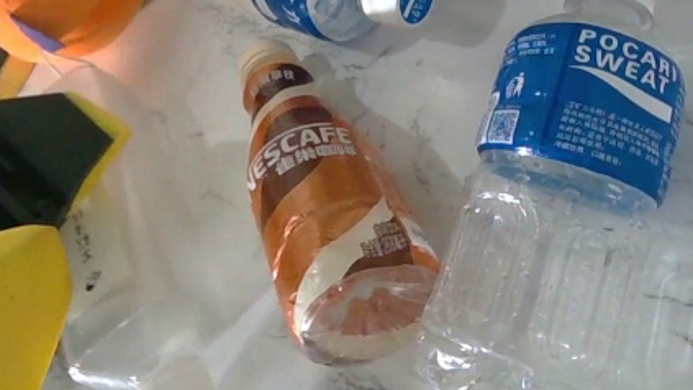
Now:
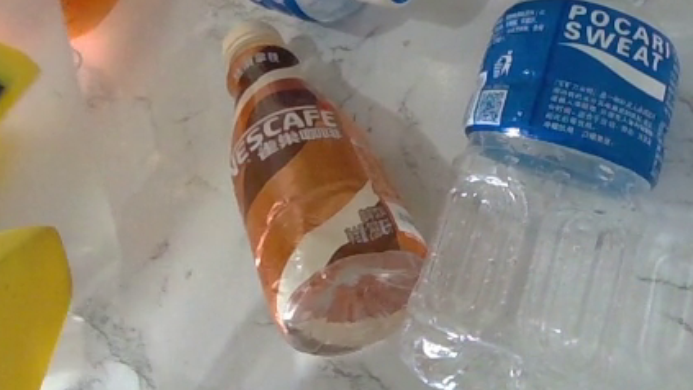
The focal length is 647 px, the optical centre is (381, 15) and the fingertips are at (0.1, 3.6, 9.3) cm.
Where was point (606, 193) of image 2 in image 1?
[614, 211]
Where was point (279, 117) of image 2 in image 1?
[296, 133]
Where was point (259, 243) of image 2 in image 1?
[277, 256]
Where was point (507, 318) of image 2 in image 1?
[519, 331]
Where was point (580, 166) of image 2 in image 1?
[590, 184]
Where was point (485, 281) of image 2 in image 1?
[498, 294]
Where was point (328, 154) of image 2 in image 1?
[343, 170]
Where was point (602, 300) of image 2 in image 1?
[610, 316]
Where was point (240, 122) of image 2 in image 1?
[257, 137]
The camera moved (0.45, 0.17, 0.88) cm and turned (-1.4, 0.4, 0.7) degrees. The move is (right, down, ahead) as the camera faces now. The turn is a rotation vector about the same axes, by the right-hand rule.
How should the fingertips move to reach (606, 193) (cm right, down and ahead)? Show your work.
Match in image 1: (614, 211)
Lens distortion: small
With the camera's turn undone = (614, 211) rotated by (1.4, -0.4, -0.7) degrees = (610, 191)
Shift in x = 610 - 606 = 4 px, too small to triangulate
Depth by eye: about 18.4 cm
Right of the camera = (x - centre x) * depth / focal length = (606 - 381) * 18.4 / 647 = 6.4 cm
Down from the camera = (y - centre y) * depth / focal length = (193 - 15) * 18.4 / 647 = 5.1 cm
Offset = (right, down, depth) - fingertips = (6.4, 5.1, 18.4) - (0.1, 3.6, 9.3) = (6.3, 1.5, 9.1) cm
Between the fingers? no
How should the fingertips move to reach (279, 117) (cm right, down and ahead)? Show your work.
Match in image 1: (296, 133)
Lens distortion: small
With the camera's turn undone = (296, 133) rotated by (1.4, -0.4, -0.7) degrees = (293, 118)
Shift in x = 293 - 279 = 14 px
Pixels from centre = 293 - 381 = -88 px
Depth = (focal length * move right - pixels from centre * move ahead) / shift = (647 * 0.45 - (-88) * 0.88) / 14 = (291.15 - (-77.44)) / 14 = 368.59 / 14 = 26.3 cm
Right of the camera = (x - centre x) * depth / focal length = (279 - 381) * 26.3 / 647 = -4.1 cm
Down from the camera = (y - centre y) * depth / focal length = (117 - 15) * 26.3 / 647 = 4.1 cm
Offset = (right, down, depth) - fingertips = (-4.1, 4.1, 26.3) - (0.1, 3.6, 9.3) = (-4.2, 0.5, 17.0) cm
Between the fingers? no
